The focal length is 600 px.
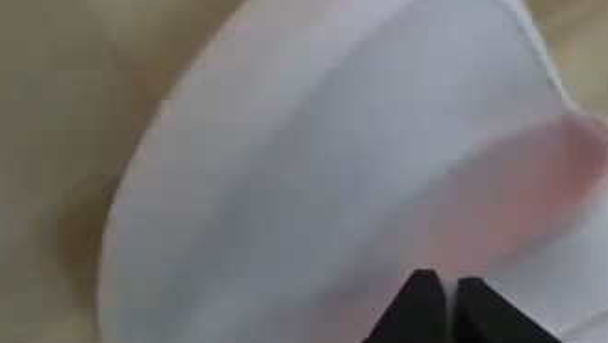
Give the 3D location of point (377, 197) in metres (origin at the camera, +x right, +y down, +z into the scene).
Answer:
(0.014, 0.005, 0.115)

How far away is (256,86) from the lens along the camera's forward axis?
0.096 meters

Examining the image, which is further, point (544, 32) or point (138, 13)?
point (544, 32)

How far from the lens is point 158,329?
0.106m

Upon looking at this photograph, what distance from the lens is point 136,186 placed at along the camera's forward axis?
0.096 m

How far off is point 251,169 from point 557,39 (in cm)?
8.2

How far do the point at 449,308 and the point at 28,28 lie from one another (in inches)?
2.72

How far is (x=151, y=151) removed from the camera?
9.5cm

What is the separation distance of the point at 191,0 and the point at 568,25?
9.0 cm

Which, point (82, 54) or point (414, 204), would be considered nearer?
point (82, 54)

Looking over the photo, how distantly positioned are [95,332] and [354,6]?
0.070 m

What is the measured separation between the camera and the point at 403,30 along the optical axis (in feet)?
0.340

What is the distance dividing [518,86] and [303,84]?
0.051m

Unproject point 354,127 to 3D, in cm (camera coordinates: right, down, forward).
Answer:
(0.9, -0.8, 10.7)

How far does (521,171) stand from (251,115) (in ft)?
0.201

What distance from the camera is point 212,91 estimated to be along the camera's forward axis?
0.095 m

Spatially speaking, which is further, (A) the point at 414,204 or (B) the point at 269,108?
(A) the point at 414,204

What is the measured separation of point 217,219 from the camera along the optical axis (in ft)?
0.333

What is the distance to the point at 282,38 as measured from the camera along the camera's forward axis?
0.096 meters

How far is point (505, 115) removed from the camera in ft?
0.406

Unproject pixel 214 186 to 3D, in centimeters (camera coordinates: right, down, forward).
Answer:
(-1.4, 0.2, 9.9)
